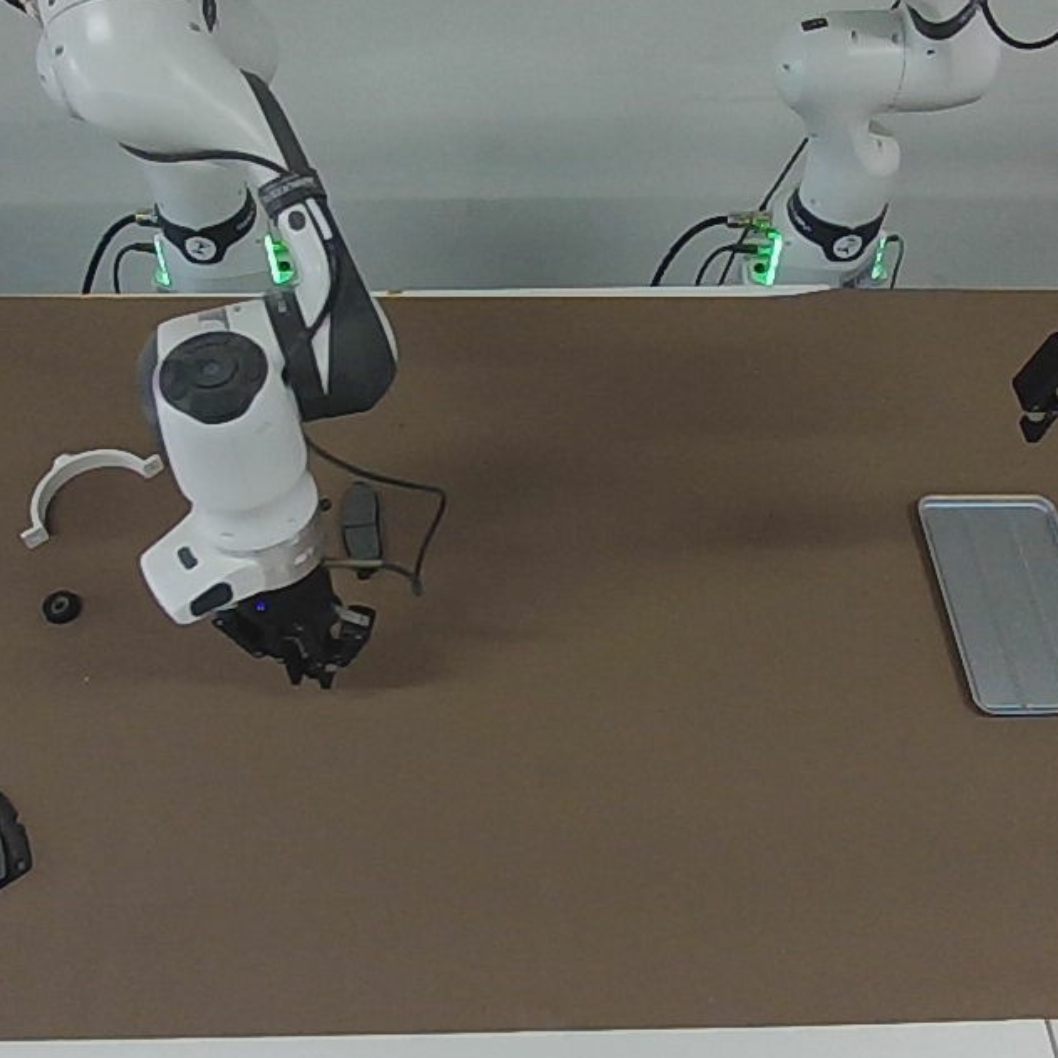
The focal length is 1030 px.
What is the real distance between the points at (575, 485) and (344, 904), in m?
0.469
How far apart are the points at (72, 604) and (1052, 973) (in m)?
0.907
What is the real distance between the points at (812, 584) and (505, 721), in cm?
33.5
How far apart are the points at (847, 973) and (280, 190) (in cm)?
73.5
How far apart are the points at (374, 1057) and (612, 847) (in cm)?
24.2
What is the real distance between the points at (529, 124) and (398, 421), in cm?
86.1
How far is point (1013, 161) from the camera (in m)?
1.874
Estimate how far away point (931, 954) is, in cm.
81.5
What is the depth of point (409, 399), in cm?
114.6
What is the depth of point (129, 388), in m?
1.145
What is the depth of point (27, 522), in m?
1.031
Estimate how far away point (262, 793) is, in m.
0.881
